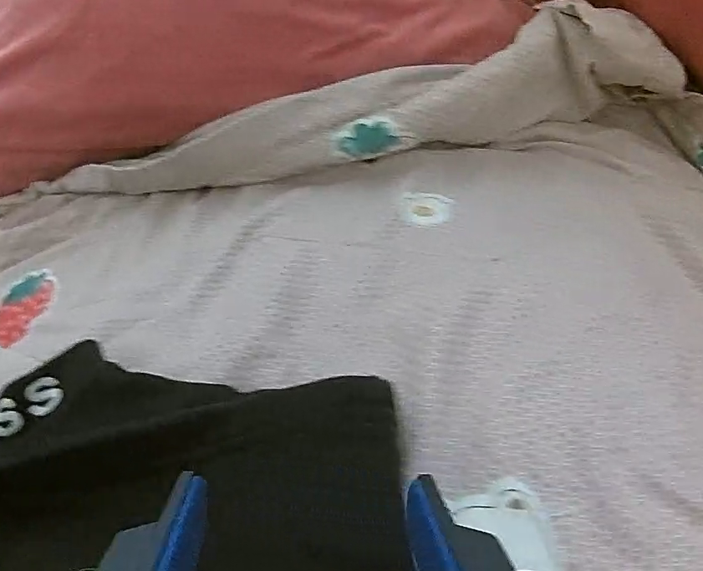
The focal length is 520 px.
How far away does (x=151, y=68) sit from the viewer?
1.078 feet

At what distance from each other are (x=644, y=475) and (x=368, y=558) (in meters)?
0.102

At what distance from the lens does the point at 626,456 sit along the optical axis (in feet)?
0.518

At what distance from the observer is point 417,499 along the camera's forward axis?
10.2cm

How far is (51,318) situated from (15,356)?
34 millimetres

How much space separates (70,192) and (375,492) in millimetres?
383

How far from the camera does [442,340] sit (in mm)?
217

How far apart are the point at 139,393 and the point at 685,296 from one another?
258mm

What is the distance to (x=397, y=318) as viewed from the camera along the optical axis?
232 mm

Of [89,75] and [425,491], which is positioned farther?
[89,75]

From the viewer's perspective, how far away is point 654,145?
0.313m

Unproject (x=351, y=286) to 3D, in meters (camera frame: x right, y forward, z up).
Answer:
(0.000, 0.255, 0.000)

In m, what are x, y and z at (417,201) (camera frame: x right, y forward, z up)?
(0.039, 0.303, 0.051)

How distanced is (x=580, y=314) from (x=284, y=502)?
0.150m

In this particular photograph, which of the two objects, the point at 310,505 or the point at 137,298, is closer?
the point at 310,505

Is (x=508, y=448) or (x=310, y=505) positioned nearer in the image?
(x=310, y=505)

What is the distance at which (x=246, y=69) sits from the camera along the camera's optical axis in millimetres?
332

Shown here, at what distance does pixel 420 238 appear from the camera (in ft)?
0.902

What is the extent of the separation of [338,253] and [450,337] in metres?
0.085

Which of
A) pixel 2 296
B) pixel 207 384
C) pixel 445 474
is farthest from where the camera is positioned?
pixel 2 296

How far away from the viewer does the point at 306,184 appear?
0.330 metres

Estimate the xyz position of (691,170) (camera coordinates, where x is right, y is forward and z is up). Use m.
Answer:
(0.230, 0.286, 0.086)

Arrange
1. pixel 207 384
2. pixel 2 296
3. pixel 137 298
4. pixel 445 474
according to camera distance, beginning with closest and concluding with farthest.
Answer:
pixel 445 474, pixel 207 384, pixel 137 298, pixel 2 296
